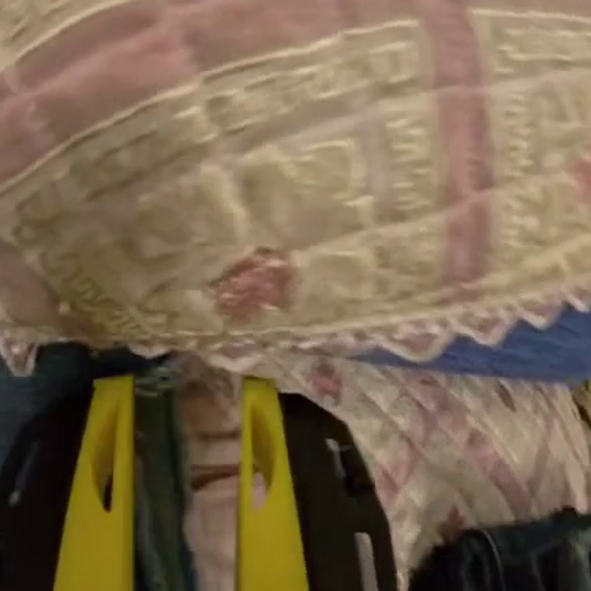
For pixel (249, 60) and pixel (356, 377), whose distance to the camera is larger?
Pixel (356, 377)
Let me know the depth of pixel (463, 315).
About 271 mm
How much more depth does pixel (512, 490) have than pixel (112, 79)?
About 356 mm
I'm trying to figure out if pixel (400, 343) or pixel (475, 128) is closer to the camera. Which?
Pixel (475, 128)
